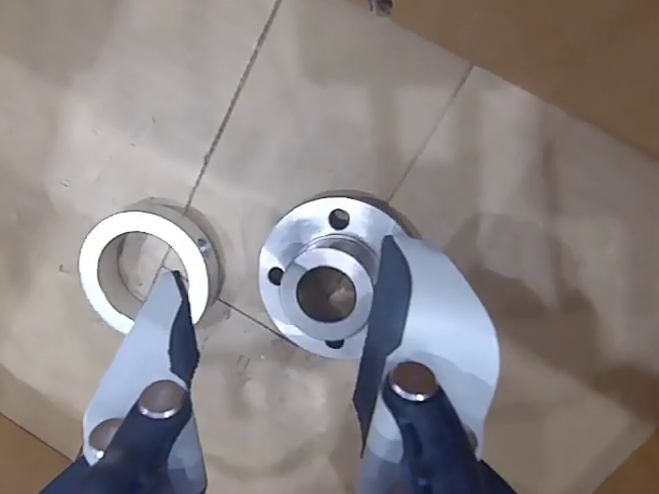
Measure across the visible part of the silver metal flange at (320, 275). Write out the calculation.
Physical size ≈ 5.6 cm
Opposite edges: (294, 343), (352, 196)
Size in pixels = √((352 − 294)² + (343 − 196)²) = 158 px
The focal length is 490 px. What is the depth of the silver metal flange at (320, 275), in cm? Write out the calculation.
Distance = focal length × physical size ÷ size in pixels = 490 × 5.6 ÷ 158 = 17.4 cm
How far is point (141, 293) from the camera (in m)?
0.20
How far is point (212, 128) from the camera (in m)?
0.17
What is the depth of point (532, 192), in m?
0.15
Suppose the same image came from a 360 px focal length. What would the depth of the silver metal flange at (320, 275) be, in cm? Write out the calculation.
Distance = focal length × physical size ÷ size in pixels = 360 × 5.6 ÷ 158 = 12.8 cm
